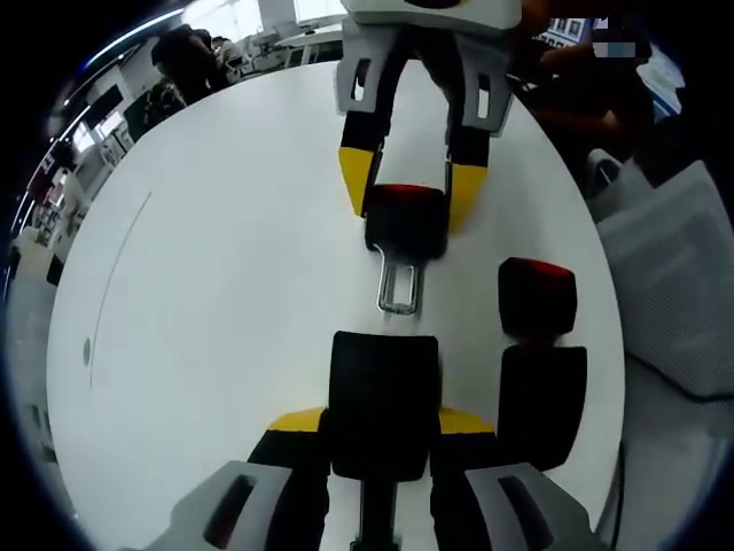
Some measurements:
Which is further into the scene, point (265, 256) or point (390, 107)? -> point (265, 256)
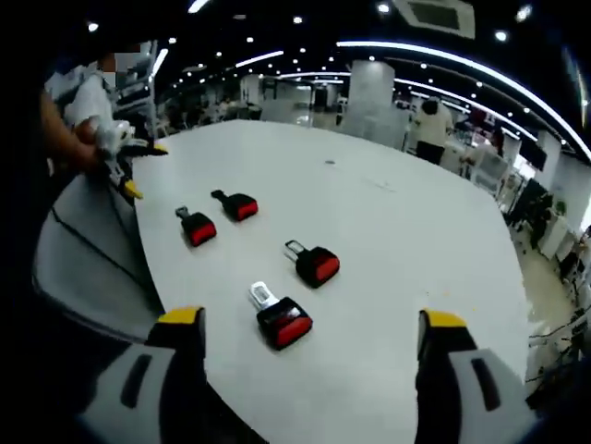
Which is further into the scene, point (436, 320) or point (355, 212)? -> point (355, 212)
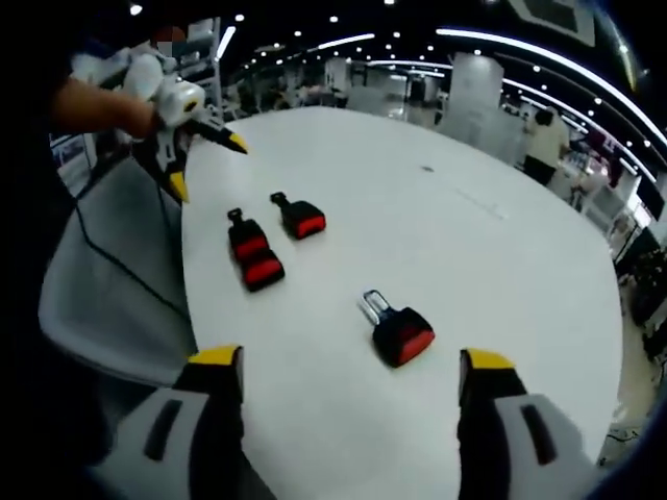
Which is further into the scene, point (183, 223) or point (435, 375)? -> point (183, 223)
